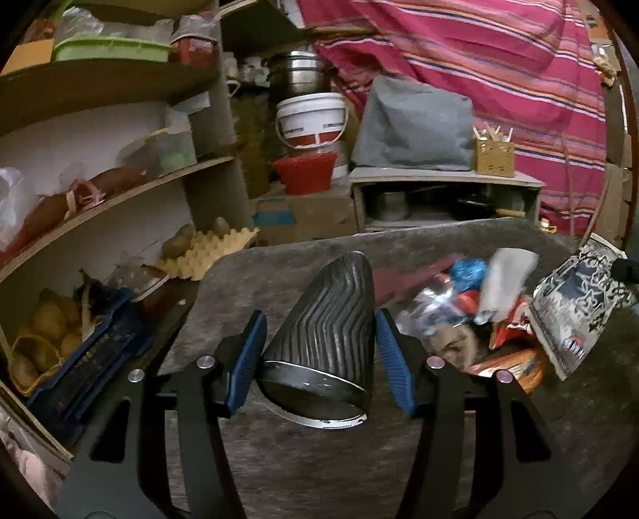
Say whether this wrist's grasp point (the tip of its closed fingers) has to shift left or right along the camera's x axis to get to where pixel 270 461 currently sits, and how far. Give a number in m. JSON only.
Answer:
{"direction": "left", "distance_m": 0.041}

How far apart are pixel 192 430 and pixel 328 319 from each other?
0.07 meters

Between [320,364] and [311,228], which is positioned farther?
[311,228]

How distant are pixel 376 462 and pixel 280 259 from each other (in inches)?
14.38

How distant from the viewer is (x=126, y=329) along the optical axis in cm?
35.3

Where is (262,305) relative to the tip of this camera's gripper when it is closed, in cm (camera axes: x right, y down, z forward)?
(-8.2, 3.8, 21.4)

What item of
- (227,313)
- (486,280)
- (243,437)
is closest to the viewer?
(243,437)

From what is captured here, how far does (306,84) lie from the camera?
84.0cm

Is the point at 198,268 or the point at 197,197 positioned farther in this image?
the point at 197,197

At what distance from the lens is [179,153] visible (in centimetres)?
55.3

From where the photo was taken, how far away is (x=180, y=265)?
2.125 ft

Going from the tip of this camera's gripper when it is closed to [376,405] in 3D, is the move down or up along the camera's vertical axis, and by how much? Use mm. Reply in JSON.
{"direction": "down", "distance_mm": 102}

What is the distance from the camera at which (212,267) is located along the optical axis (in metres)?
0.47

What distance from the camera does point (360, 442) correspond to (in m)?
0.16

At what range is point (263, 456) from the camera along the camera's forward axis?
0.15 metres

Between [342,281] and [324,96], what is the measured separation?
3.150 ft

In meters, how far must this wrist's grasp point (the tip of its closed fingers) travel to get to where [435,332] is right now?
0.16

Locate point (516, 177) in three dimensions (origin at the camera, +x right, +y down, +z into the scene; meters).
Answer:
(0.734, -0.287, 0.670)

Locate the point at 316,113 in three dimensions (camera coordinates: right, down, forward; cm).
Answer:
(-1.4, -56.0, 86.7)

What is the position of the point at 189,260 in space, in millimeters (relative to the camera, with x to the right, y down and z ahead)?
(-389, 18, 666)

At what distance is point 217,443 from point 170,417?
225mm

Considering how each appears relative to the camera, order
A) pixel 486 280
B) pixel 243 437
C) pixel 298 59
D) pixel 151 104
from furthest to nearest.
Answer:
pixel 298 59
pixel 151 104
pixel 486 280
pixel 243 437

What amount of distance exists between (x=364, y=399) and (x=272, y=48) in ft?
4.66

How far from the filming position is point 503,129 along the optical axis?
0.85 metres

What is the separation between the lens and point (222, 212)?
81.9cm

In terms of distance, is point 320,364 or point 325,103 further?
point 325,103

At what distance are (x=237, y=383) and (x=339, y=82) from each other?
1.30 meters
